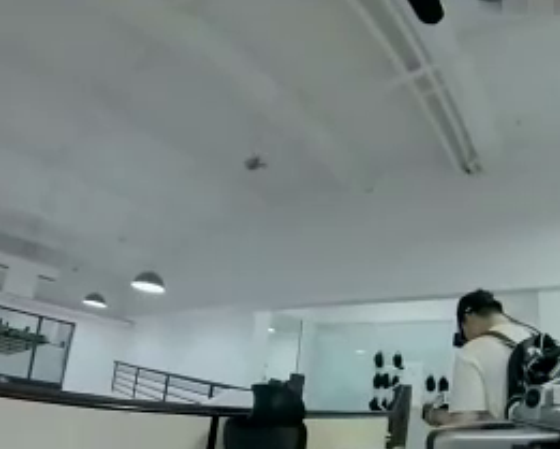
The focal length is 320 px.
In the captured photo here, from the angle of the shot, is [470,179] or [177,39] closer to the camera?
[177,39]

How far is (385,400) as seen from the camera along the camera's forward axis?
422.9cm

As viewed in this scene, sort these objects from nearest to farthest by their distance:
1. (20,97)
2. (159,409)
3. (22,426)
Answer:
1. (22,426)
2. (159,409)
3. (20,97)

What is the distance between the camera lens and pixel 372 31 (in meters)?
2.16

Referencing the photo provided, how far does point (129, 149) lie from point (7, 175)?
201.6 centimetres

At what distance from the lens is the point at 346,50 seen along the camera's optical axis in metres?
2.60

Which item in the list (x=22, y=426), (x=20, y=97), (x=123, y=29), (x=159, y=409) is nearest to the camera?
(x=22, y=426)

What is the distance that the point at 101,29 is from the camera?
94.55 inches

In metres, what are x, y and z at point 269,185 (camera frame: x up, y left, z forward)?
(0.497, 0.133, 4.241)

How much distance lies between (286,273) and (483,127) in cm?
264.0

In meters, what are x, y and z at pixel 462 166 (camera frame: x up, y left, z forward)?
(0.644, -1.844, 3.235)

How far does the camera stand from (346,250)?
3.71 m

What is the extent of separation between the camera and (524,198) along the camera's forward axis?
2818mm

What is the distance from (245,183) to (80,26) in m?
2.51

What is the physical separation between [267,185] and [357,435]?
10.202ft

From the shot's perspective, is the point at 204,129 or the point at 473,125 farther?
the point at 204,129

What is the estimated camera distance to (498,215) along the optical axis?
2898 mm

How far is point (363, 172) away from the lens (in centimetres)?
383.3

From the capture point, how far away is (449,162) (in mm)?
3444

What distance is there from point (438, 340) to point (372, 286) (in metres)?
1.86

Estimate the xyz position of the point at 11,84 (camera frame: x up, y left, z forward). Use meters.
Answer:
(1.620, 2.645, 2.695)

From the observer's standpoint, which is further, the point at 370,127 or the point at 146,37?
the point at 370,127

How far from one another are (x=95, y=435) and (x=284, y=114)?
118.48 inches
